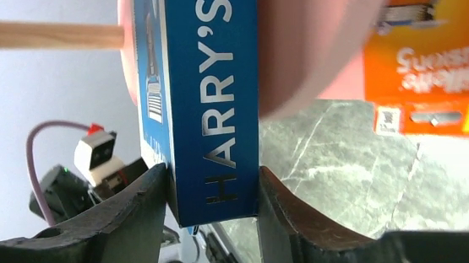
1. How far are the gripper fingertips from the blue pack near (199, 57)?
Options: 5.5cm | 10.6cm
5.5cm
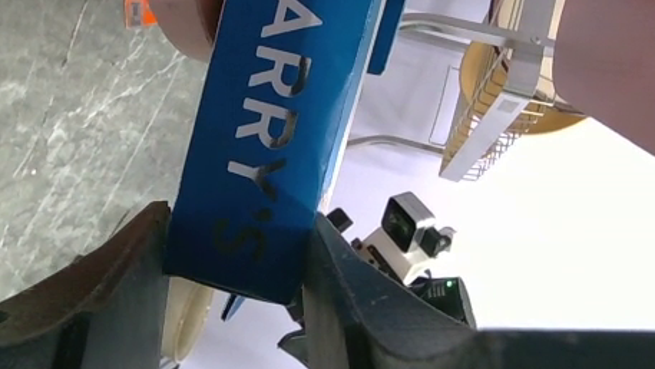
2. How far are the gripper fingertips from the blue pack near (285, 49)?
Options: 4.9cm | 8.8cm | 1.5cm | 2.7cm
4.9cm
